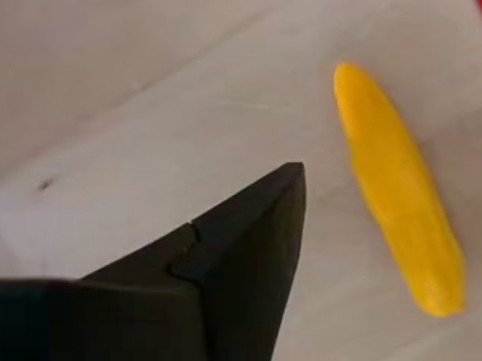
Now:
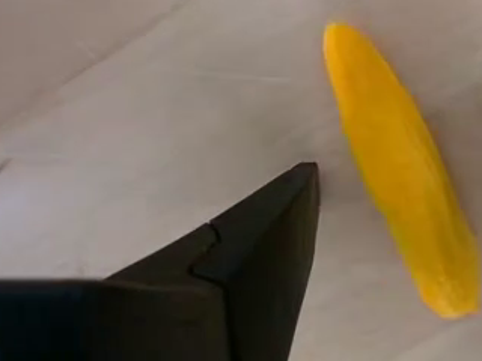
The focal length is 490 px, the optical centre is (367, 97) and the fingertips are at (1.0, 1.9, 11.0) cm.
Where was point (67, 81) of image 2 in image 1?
[112, 107]
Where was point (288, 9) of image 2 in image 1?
[302, 51]
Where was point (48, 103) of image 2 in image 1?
[93, 127]
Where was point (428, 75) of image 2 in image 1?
[421, 108]
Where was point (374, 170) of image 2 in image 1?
[373, 188]
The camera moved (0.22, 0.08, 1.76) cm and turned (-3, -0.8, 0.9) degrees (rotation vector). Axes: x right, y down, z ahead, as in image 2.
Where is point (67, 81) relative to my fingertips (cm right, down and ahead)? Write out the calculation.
In image 1: (112, 107)
Lens distortion: small
Corrected for the turn = (112, 107) rotated by (3, 0.8, -0.9) degrees = (121, 85)
Disparity in x = 121 - 67 = 54 px
Pixels from centre = 121 - 367 = -246 px
Depth = (focal length · move right - pixels from centre · move ahead) / disparity = (490 · 0.22 - (-246) · 1.76) / 54 = (107.8 - (-432.96)) / 54 = 540.76 / 54 = 10.0 cm
Right of the camera = (x - centre x) · depth / focal length = (67 - 367) · 10.0 / 490 = -6.1 cm
Down from the camera = (y - centre y) · depth / focal length = (81 - 97) · 10.0 / 490 = -0.3 cm
From the fingertips = (right, down, depth) - fingertips = (-6.1, -0.3, 10.0) - (1.0, 1.9, 11.0) = (-7.1, -2.2, -1.0) cm
Between the fingers? no
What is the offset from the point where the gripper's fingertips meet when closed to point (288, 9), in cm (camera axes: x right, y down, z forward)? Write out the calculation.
In image 1: (302, 51)
Lens distortion: small
Corrected for the turn = (302, 51) rotated by (3, 0.8, -0.9) degrees = (308, 26)
Disparity in x = 308 - 288 = 20 px
Pixels from centre = 308 - 367 = -59 px
Depth = (focal length · move right - pixels from centre · move ahead) / disparity = (490 · 0.22 - (-59) · 1.76) / 20 = (107.8 - (-103.84)) / 20 = 211.64 / 20 = 10.6 cm
Right of the camera = (x - centre x) · depth / focal length = (288 - 367) · 10.6 / 490 = -1.7 cm
Down from the camera = (y - centre y) · depth / focal length = (9 - 97) · 10.6 / 490 = -1.9 cm
From the fingertips = (right, down, depth) - fingertips = (-1.7, -1.9, 10.6) - (1.0, 1.9, 11.0) = (-2.7, -3.8, -0.4) cm
Between the fingers? no
